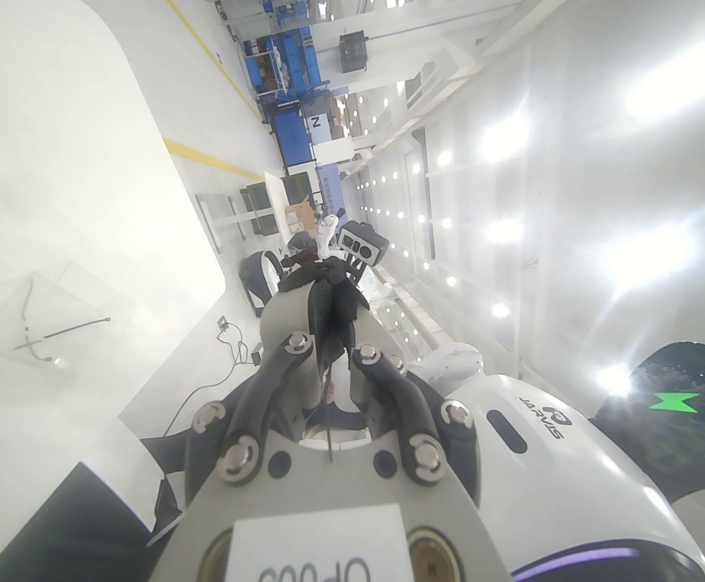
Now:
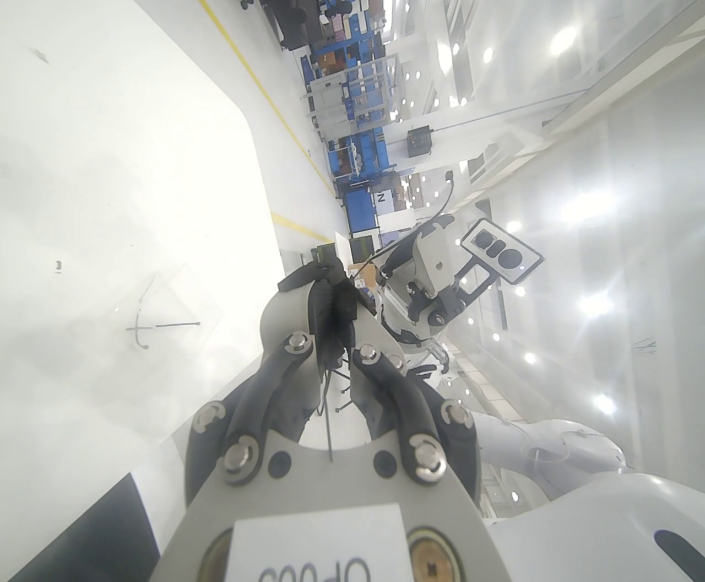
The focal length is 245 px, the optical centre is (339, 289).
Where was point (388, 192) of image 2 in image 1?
[323, 115]
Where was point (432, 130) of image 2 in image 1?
[367, 38]
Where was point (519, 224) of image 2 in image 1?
[450, 156]
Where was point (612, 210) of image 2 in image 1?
[523, 144]
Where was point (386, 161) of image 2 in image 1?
[317, 76]
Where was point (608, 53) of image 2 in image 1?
out of view
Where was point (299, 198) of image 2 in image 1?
[216, 124]
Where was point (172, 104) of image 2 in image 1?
out of view
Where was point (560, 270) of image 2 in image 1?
[479, 202]
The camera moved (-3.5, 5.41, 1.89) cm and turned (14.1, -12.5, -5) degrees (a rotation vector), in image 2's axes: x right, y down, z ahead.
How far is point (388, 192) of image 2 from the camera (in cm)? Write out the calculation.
Same point in image 1: (323, 115)
Lens distortion: small
With the camera's turn undone = (323, 115) rotated by (-14.1, 12.5, 5) degrees = (387, 193)
Shift in x = 387 - 388 = -1 px, too small to triangulate
Depth ≈ 641.4 cm
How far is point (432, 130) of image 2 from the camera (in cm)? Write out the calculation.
Same point in image 1: (367, 38)
Lens distortion: small
With the camera's turn undone = (367, 38) rotated by (-14.1, 12.5, 5) degrees = (430, 134)
Shift in y = 134 - 130 = 4 px, too small to triangulate
Depth ≈ 497.2 cm
